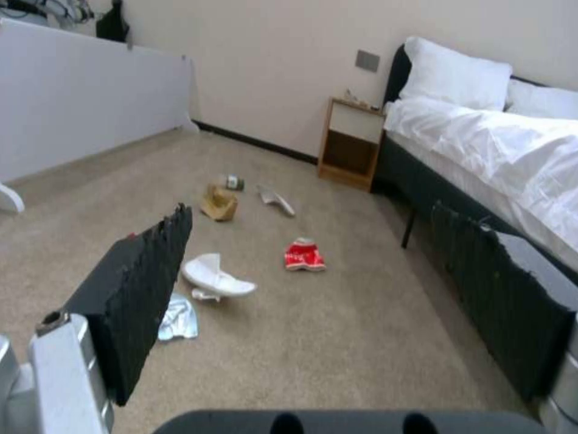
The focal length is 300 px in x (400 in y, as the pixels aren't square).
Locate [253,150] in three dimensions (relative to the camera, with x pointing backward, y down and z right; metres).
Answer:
(-2.340, -0.394, -0.282)

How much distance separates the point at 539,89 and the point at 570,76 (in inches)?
13.35

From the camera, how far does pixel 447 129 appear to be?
1155mm

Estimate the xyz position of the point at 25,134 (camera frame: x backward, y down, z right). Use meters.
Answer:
(-1.051, -0.220, -0.943)

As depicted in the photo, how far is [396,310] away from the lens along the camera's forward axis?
1.022 metres

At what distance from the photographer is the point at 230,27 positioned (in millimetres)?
2282

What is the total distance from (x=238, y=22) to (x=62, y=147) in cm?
149.1

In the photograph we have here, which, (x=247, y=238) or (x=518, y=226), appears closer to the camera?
(x=518, y=226)

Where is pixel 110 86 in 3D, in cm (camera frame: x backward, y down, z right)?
(-144.7, -48.2, -88.0)

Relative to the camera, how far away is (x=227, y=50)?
2.322 m

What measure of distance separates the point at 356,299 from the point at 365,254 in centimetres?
33.5

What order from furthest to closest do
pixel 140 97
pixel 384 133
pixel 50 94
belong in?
1. pixel 384 133
2. pixel 140 97
3. pixel 50 94

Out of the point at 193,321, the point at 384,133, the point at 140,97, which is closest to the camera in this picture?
the point at 193,321

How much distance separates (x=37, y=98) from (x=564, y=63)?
3249mm

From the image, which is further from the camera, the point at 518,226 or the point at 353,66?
the point at 353,66

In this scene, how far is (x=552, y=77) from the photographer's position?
2.237m

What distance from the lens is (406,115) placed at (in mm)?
1632

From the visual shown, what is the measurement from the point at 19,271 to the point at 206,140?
1578mm

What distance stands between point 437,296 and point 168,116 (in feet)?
6.220

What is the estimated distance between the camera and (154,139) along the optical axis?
1.925 meters

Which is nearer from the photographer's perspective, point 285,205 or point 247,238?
point 247,238

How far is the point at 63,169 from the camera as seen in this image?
126.7cm

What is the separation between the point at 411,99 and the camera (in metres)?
1.848
